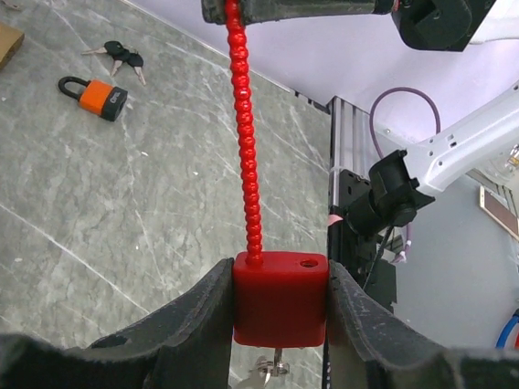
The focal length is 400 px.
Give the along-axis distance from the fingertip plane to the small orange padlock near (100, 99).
About 32.7 centimetres
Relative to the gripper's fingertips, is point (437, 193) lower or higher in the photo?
Higher
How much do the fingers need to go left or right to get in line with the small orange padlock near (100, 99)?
23.7 centimetres left
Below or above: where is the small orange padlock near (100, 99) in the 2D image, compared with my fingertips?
Above
